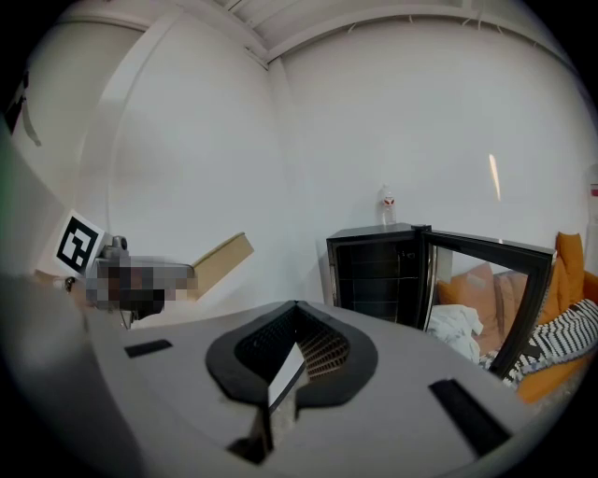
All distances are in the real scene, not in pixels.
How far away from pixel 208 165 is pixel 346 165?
29.01 inches

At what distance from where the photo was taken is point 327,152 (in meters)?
0.82

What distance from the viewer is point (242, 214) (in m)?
0.62

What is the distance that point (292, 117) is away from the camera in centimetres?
86.8

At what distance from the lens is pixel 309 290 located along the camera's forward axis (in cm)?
97.9

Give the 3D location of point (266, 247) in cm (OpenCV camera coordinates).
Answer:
(-17.3, 6.8, 73.6)

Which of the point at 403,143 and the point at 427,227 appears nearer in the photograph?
the point at 427,227

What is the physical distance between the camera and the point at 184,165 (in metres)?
0.40

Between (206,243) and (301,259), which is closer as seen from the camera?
(206,243)

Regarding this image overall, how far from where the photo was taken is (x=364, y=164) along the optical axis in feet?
2.44

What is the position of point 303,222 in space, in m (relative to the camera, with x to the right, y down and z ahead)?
(0.025, -0.083, 0.939)

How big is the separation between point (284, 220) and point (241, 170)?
1.308ft

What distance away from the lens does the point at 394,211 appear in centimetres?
70.0

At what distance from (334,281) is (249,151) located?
78.1cm

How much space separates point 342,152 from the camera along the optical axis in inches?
30.97

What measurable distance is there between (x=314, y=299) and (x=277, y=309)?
97.8 cm

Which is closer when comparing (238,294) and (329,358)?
(329,358)

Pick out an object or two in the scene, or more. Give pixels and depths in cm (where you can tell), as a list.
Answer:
- small black fridge (374, 275): 74.5 cm
- clear bottle (387, 206)
- yellow open container (219, 261): 21.9 cm
